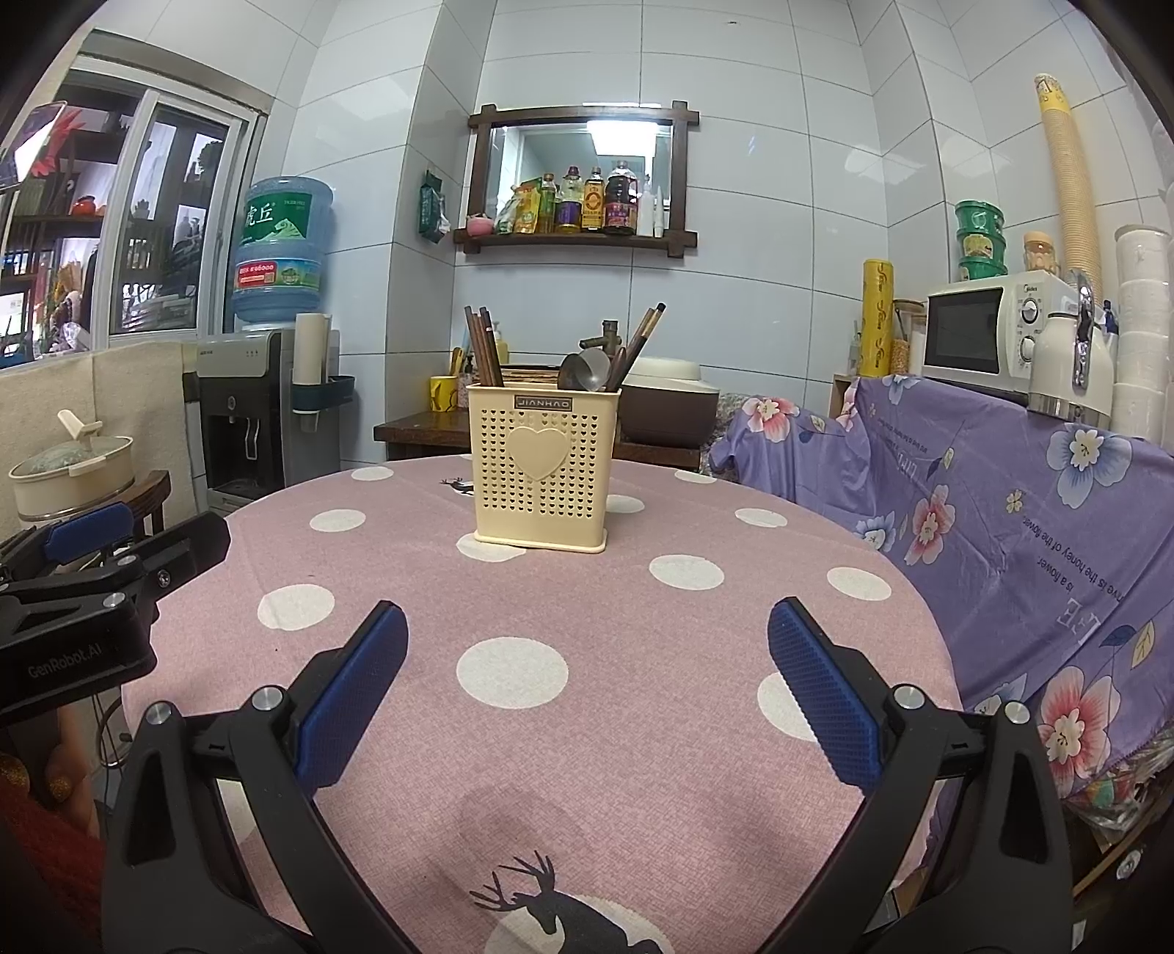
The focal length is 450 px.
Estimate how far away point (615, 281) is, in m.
1.34
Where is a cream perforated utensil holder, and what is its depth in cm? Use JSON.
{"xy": [540, 442], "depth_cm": 41.3}
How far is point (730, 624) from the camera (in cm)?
32.3
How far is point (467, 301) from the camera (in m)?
1.41
